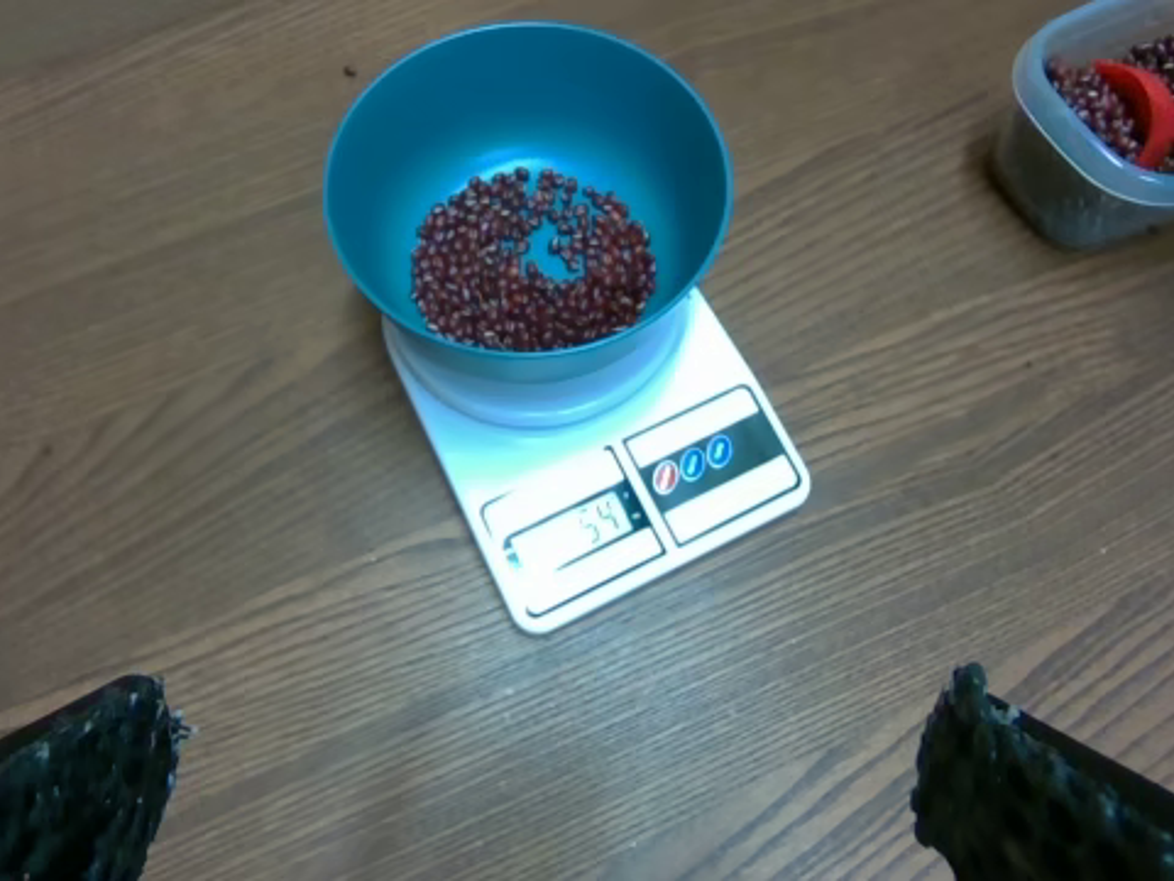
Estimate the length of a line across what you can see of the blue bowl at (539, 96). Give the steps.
True span: about 16.0 cm
Opposite edges: (400, 64), (656, 320)
Span in pixels = sqrt((656 - 400)^2 + (320 - 64)^2) = 362 px
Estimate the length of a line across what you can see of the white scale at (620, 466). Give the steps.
True span: about 15.1 cm
Opposite edges: (452, 483), (738, 350)
Span in pixels = sqrt((738 - 452)^2 + (483 - 350)^2) = 315 px
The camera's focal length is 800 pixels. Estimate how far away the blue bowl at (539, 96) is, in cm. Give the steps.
Distance from the camera = focal length * true span / span in pixels = 800 * 16.0 / 362 = 35.4 cm
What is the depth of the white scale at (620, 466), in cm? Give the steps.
Distance from the camera = focal length * true span / span in pixels = 800 * 15.1 / 315 = 38.3 cm
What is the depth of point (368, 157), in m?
0.346
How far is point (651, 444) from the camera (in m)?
0.369
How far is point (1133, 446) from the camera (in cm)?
39.3
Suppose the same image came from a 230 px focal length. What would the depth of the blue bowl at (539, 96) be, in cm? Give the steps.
Distance from the camera = focal length * true span / span in pixels = 230 * 16.0 / 362 = 10.2 cm
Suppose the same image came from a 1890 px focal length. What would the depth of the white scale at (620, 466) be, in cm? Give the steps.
Distance from the camera = focal length * true span / span in pixels = 1890 * 15.1 / 315 = 90.6 cm
